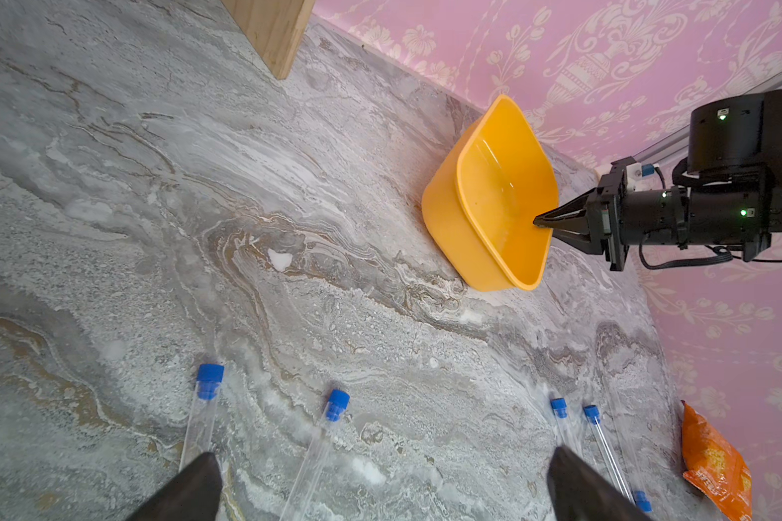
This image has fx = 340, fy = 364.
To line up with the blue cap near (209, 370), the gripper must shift left.
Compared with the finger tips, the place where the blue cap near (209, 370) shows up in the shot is higher.
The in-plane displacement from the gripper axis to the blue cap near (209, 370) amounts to 11.7 cm left and 6.6 cm down.
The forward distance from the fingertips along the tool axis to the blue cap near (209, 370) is 11.0 cm.
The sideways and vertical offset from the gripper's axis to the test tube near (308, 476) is 5.5 cm left and 14.1 cm down.
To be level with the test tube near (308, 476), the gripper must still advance 9.1 cm.
